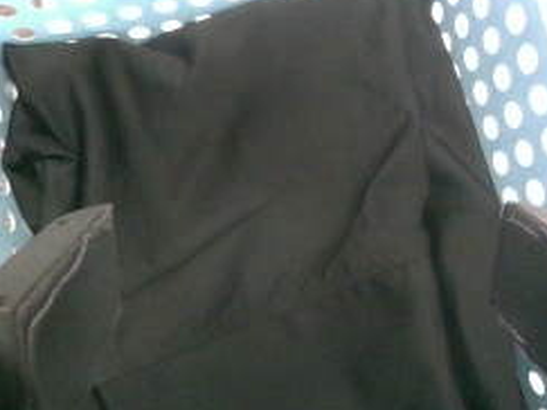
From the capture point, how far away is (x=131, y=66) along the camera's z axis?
7.93 inches

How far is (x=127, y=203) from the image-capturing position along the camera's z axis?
19.6 centimetres

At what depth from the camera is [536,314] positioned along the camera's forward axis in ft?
0.282

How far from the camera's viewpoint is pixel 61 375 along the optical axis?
73 mm

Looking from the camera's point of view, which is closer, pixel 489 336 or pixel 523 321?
pixel 523 321

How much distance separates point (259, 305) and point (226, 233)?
33mm

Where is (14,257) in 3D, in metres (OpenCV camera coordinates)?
(-0.041, 0.008, 0.076)

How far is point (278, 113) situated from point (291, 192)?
1.33 inches

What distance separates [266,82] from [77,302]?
14.7 cm

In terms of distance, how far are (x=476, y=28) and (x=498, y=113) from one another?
3.5 cm

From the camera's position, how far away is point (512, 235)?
0.092m

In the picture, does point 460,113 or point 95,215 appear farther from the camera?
point 460,113

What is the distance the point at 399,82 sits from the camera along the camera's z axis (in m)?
0.207

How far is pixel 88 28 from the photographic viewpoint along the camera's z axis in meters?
0.200

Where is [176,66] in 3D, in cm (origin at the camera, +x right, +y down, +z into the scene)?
(-4.0, -5.8, 20.2)

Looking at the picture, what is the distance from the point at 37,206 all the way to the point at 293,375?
0.123 metres

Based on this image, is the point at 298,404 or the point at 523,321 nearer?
the point at 523,321

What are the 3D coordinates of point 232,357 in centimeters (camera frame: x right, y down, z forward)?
(-1.7, 6.2, 19.8)

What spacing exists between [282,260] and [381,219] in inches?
1.76

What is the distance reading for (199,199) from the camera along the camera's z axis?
204 millimetres

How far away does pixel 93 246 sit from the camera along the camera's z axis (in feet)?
0.278
